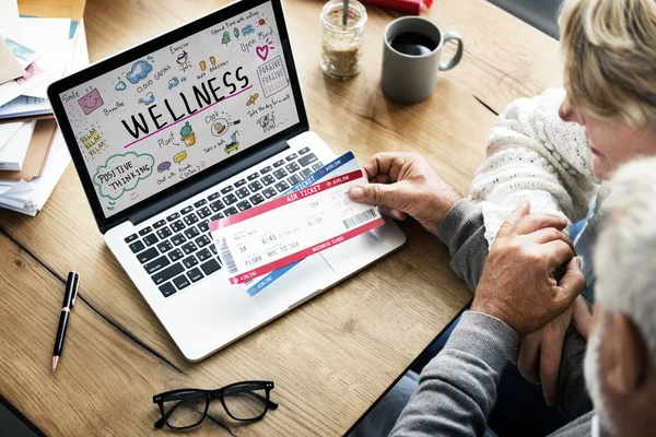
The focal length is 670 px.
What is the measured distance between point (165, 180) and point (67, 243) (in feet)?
0.59

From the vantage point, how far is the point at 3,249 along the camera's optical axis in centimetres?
102

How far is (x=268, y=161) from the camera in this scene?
43.4 inches

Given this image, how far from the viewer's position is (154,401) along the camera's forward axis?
0.88 metres

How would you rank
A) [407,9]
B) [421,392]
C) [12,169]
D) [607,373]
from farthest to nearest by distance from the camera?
[407,9] → [12,169] → [421,392] → [607,373]

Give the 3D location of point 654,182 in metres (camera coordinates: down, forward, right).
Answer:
(-0.03, 0.53, 0.26)

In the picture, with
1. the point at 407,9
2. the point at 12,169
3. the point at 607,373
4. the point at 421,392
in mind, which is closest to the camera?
the point at 607,373

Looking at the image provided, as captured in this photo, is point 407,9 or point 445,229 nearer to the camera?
point 445,229

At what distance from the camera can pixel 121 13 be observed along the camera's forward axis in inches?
50.7

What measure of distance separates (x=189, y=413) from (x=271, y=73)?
0.52m

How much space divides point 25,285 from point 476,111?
0.79 m

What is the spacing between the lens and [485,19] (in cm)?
132

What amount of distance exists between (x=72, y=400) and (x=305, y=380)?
0.31m

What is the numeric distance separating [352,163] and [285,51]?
0.66 ft

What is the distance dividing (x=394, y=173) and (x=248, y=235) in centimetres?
27

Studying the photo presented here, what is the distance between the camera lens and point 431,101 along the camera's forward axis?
1206 millimetres

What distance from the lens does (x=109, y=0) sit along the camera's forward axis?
51.2 inches

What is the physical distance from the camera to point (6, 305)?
97cm

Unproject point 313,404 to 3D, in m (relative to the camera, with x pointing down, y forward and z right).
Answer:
(0.25, 0.90, -0.02)

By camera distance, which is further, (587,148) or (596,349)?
(587,148)

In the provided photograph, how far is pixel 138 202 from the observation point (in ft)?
3.35

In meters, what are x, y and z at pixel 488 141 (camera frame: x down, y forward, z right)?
(-0.13, 1.11, 0.26)
